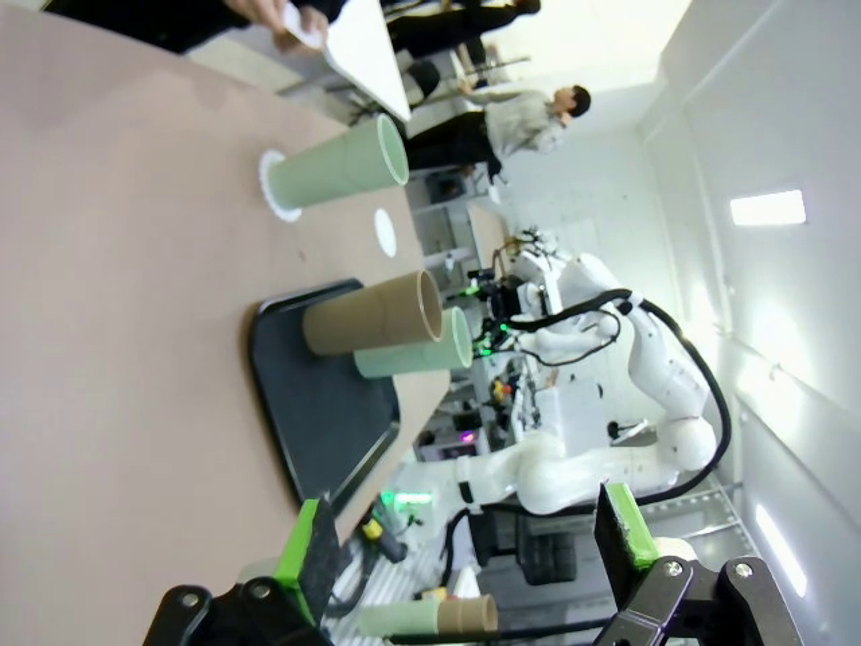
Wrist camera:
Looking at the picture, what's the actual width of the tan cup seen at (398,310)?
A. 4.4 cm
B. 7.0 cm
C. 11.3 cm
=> B.
